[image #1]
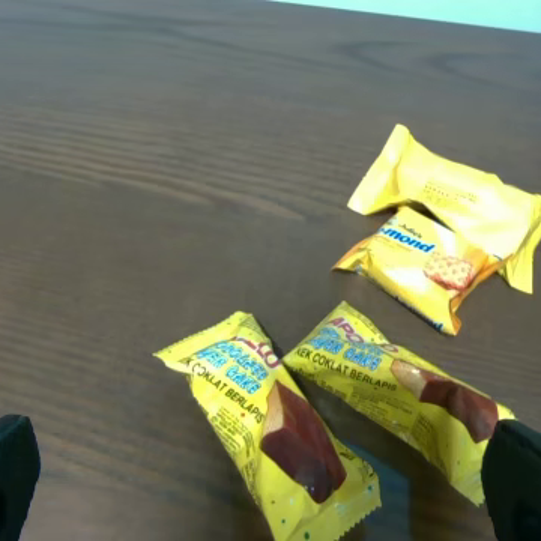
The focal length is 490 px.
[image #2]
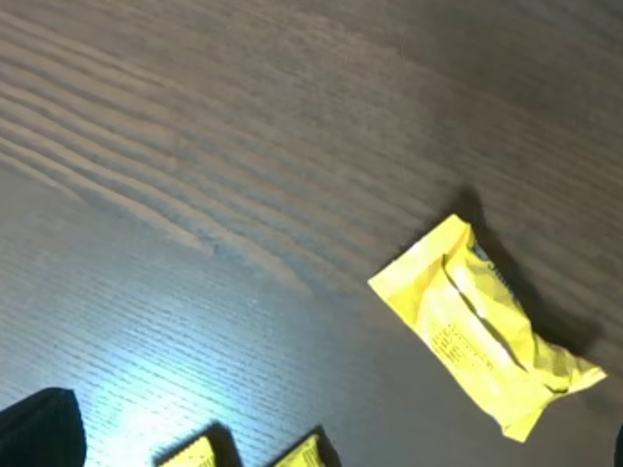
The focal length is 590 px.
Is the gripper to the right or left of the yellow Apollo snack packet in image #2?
left
